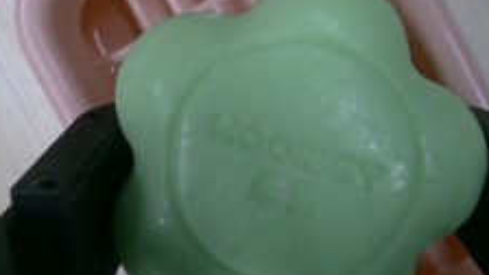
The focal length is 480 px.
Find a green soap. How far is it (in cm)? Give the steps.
Position in the image: (311, 153)
Opposite edges: (136, 164), (485, 164)
Span in the image = 485 - 136 = 349 px
True span ≈ 5.5 cm
Depth = focal length × true span / span in the image = 480 × 5.5 / 349 = 7.6 cm
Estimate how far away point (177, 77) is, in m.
0.073
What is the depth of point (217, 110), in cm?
7.1
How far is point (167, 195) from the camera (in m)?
0.073
